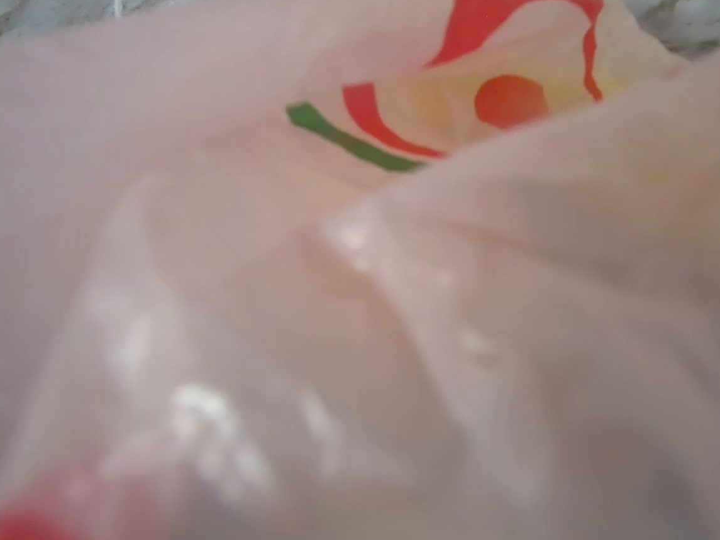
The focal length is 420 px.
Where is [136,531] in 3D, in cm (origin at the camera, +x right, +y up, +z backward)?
(-4.6, -5.2, -10.5)

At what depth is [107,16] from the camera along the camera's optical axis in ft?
0.911

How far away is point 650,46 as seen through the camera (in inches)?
4.59

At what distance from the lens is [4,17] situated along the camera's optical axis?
0.350 metres

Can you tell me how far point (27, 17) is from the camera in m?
0.331

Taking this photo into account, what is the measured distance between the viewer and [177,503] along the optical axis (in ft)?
0.337

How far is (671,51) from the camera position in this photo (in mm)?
113

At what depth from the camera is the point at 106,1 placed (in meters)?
0.282

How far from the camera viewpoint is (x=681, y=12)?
113 millimetres

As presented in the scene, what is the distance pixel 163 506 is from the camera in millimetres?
105
